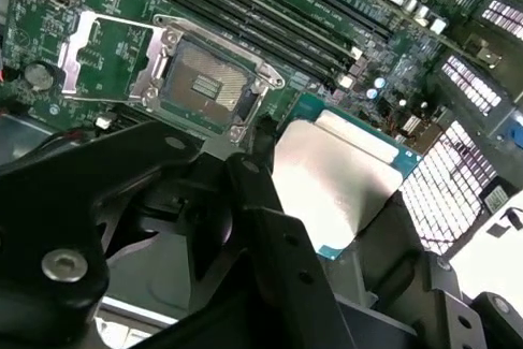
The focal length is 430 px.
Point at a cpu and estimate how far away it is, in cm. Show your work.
Location: (338, 178)
Endpoints: (281, 136), (375, 215)
Apparent size = sqrt((375 - 281)^2 + (215 - 136)^2) = 123 px
Actual size: about 4.3 cm
Depth = focal length * actual size / apparent size = 430 * 4.3 / 123 = 15.0 cm
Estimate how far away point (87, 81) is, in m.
0.320
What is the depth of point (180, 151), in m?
0.110
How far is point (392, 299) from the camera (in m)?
0.124
